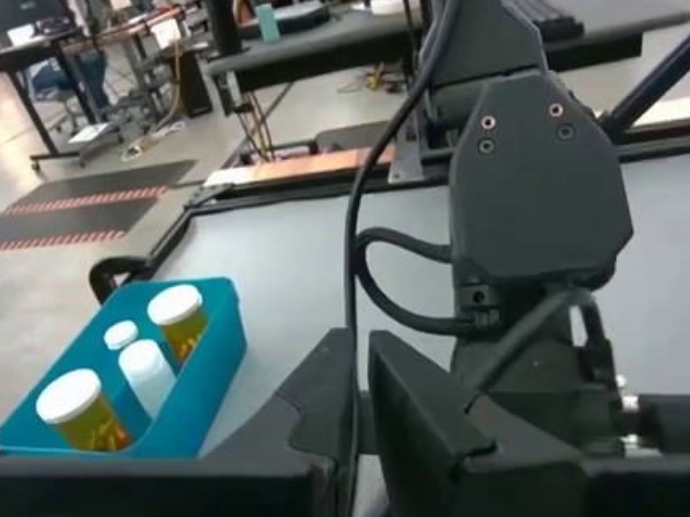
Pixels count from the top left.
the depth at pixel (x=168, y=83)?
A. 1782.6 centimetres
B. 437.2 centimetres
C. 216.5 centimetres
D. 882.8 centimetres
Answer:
B. 437.2 centimetres
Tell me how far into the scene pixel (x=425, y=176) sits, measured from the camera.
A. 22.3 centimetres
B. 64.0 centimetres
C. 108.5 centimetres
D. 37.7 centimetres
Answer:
B. 64.0 centimetres
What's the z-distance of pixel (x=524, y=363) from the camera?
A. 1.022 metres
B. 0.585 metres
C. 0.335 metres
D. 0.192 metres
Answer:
D. 0.192 metres
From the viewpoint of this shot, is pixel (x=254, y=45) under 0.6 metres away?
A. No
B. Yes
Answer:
A. No
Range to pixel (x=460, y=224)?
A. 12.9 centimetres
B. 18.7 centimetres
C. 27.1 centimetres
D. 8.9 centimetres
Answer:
B. 18.7 centimetres
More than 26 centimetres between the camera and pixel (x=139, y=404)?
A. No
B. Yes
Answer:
B. Yes
